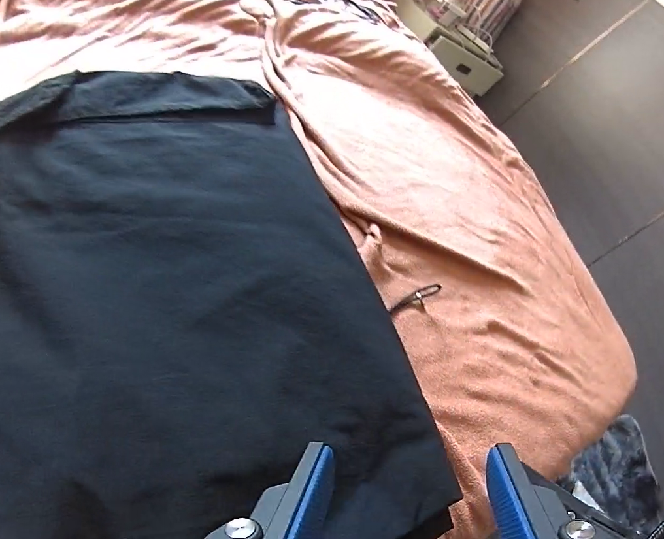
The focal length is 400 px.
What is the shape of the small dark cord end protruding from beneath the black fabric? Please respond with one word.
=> Loop
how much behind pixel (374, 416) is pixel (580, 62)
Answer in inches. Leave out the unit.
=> 36.9
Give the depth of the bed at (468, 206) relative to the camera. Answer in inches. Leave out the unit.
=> 16.8
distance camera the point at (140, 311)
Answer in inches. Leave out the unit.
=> 6.3
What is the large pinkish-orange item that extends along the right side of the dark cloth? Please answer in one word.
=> Blanket
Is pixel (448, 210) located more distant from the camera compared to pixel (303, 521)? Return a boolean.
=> true
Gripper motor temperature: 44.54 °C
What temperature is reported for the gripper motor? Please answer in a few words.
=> 44.54 °C
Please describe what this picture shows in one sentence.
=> A folded black piece of fabric lies on a pinkish-orange blanket, with two blue-padded gripper fingers visible at the bottom and a dark floor at the right.
